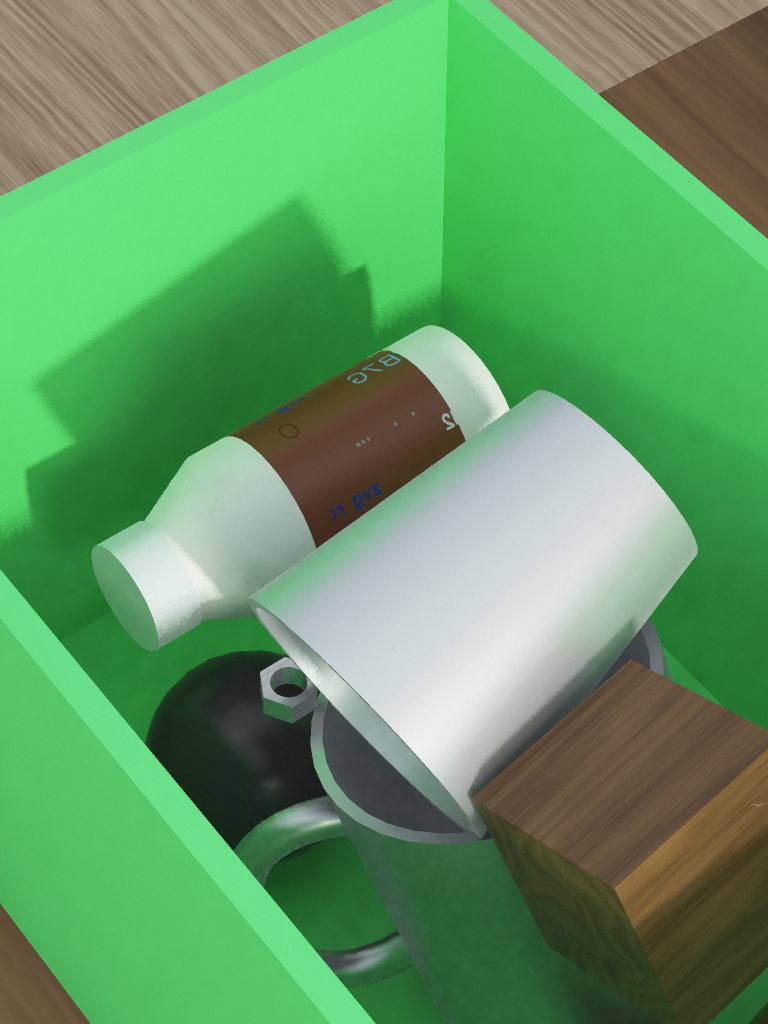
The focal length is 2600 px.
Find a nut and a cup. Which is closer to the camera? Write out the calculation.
Nut: at (286, 705), depth ≈ 61.0 cm
Cup: at (482, 597), depth ≈ 55.2 cm
Comparison: 55.2 < 61.0
Answer: cup
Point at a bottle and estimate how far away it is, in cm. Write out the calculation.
Position in the image: (292, 484)
Endpoints: (119, 620), (461, 341)
Size in pixels = √((461 - 119)² + (620 - 341)²) = 441 px
Physical size ≈ 11.3 cm
Depth = focal length × physical size / size in pixels = 2600 × 11.3 / 441 = 66.6 cm
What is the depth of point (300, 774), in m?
0.66
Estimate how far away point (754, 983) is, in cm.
67.2
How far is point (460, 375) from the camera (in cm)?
66.5
